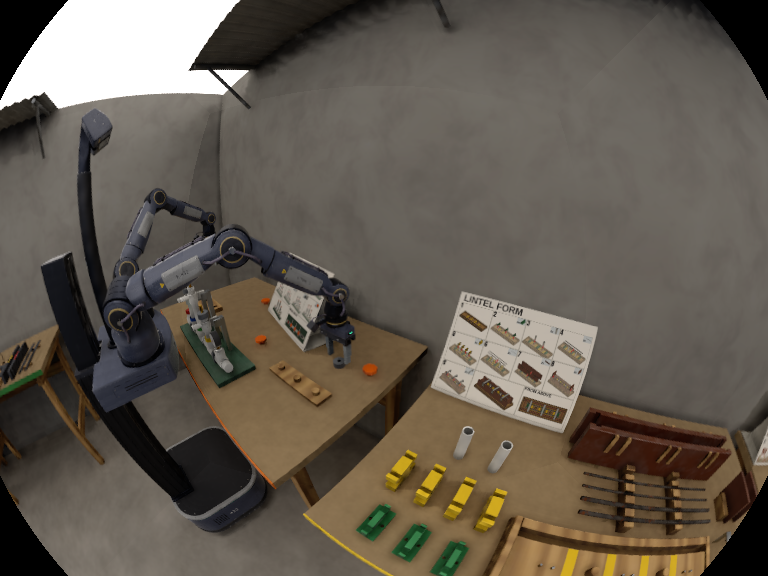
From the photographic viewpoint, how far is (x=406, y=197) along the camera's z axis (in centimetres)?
83.3

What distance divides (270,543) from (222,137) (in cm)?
264.3

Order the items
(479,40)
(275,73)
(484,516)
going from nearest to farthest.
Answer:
(484,516) < (479,40) < (275,73)

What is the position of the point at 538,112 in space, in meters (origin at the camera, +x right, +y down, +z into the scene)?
(0.425, -0.482, 0.502)

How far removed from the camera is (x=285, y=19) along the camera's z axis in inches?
26.34

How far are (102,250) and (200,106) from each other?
1.324 meters

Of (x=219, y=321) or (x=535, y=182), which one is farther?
(x=219, y=321)

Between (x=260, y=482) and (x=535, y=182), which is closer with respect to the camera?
(x=535, y=182)

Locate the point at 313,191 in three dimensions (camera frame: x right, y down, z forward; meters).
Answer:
(-0.320, -0.438, 1.084)

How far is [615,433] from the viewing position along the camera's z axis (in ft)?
1.104

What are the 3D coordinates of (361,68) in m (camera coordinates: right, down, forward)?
(-0.088, -0.860, 0.749)

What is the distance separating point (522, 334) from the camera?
0.627 meters

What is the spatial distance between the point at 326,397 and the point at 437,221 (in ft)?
2.066

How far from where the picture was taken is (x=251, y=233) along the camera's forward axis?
154.0cm

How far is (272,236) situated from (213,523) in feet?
5.046

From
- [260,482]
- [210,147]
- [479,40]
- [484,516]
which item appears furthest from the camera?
[210,147]

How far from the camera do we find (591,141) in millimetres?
444

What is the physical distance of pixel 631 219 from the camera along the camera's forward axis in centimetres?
44.0

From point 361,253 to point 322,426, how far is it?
0.665 meters

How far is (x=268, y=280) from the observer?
5.100ft

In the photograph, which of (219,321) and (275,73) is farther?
(275,73)

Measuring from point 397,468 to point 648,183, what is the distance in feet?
3.009

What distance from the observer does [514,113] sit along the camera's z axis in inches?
21.37
